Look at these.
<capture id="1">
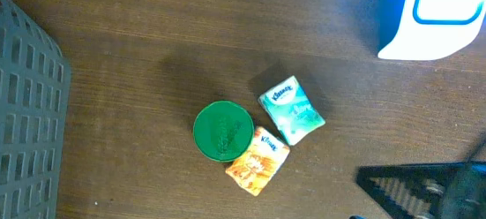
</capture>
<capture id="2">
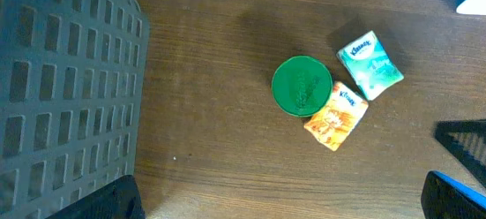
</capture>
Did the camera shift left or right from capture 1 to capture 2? Left
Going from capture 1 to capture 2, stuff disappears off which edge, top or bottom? Top
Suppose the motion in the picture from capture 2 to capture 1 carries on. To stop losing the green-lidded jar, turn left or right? Left
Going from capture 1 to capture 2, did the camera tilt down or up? Down
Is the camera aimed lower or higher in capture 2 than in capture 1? Lower
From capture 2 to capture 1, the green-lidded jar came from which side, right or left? Right
